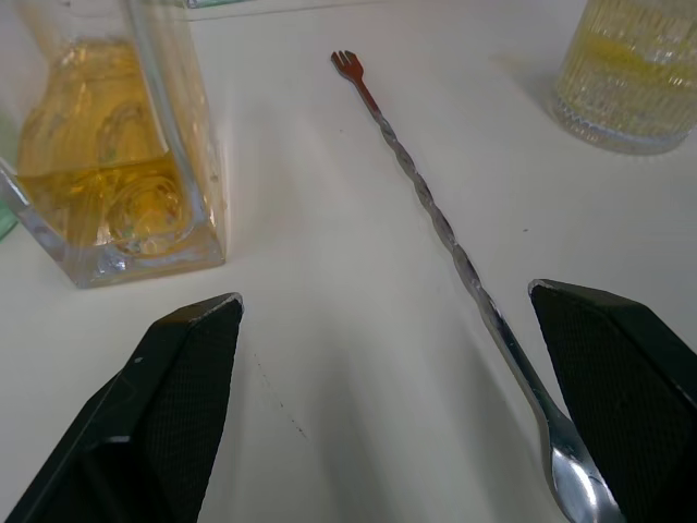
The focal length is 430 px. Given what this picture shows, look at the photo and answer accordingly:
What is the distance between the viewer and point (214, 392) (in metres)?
0.081

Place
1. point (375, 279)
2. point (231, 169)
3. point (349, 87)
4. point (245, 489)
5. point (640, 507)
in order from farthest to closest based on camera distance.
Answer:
point (349, 87) → point (231, 169) → point (375, 279) → point (245, 489) → point (640, 507)

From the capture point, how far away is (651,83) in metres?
0.183

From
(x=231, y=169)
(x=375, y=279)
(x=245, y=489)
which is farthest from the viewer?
(x=231, y=169)

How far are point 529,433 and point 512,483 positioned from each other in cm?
1.5

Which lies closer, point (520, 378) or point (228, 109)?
point (520, 378)

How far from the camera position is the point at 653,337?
6.7cm

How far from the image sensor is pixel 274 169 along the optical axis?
0.192 metres

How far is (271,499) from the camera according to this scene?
4.26 inches

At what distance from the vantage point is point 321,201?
0.179m

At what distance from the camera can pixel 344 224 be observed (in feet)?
0.560

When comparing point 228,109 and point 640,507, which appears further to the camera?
point 228,109

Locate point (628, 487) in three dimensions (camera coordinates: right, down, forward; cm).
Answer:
(4.5, 3.6, 6.8)

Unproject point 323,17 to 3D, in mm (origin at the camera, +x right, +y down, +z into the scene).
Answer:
(-17, -167, 294)

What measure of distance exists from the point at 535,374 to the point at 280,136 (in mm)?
151

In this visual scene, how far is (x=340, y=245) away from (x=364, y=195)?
1.16 inches

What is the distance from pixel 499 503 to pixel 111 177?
14.1cm

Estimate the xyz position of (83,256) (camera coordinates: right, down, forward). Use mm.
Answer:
(-89, -1, 143)

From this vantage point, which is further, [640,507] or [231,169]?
[231,169]

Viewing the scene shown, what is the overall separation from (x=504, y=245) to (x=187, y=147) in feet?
0.384

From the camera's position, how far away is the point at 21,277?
15.2 cm

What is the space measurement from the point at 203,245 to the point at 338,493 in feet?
0.292

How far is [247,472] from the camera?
0.368 ft
